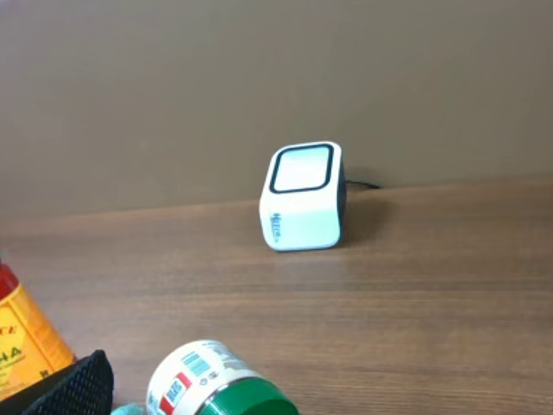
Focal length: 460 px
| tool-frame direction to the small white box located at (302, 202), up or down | down |
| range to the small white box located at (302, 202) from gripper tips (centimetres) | 41 |
